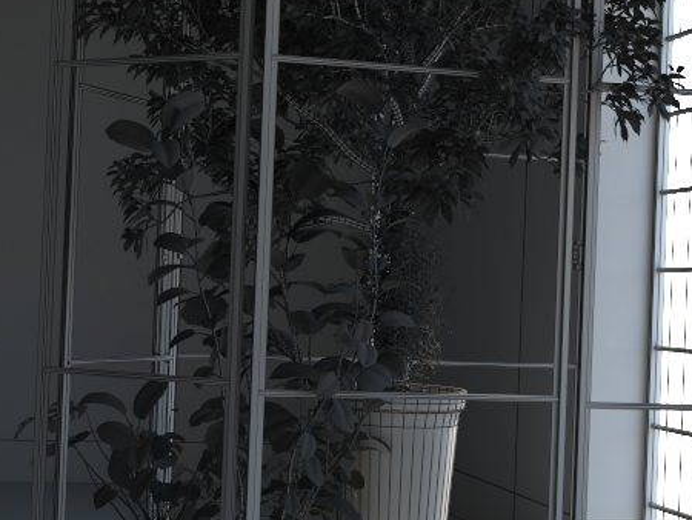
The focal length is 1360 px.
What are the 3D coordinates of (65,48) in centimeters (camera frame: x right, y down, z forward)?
(-209, -158, 1014)

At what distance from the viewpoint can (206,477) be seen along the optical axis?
4874mm

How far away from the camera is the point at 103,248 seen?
1018 centimetres

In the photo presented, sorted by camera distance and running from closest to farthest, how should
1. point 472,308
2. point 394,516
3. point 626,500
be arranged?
1. point 394,516
2. point 626,500
3. point 472,308

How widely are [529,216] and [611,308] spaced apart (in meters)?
1.07

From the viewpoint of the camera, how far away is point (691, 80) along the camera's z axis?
23.6ft

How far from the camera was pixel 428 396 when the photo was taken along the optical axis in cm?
467

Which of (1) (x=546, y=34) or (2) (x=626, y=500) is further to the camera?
(2) (x=626, y=500)

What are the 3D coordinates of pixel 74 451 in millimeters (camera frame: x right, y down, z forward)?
(-2024, 1428, 10099)

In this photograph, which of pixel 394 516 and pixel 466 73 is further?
pixel 394 516

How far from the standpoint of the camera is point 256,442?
4.51 m

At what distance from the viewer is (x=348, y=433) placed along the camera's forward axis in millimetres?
5301

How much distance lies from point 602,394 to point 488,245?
71.2 inches

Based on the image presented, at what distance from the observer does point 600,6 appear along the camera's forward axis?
486cm

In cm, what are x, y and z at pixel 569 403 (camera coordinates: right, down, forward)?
(124, 80, 759)

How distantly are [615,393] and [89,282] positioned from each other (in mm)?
4389

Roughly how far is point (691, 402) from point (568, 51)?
283cm

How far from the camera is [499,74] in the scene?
4.66 m

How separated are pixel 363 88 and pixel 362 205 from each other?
385 millimetres

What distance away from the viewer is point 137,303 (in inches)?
403

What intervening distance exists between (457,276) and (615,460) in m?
2.40

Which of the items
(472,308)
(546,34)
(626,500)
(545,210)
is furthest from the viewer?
(472,308)
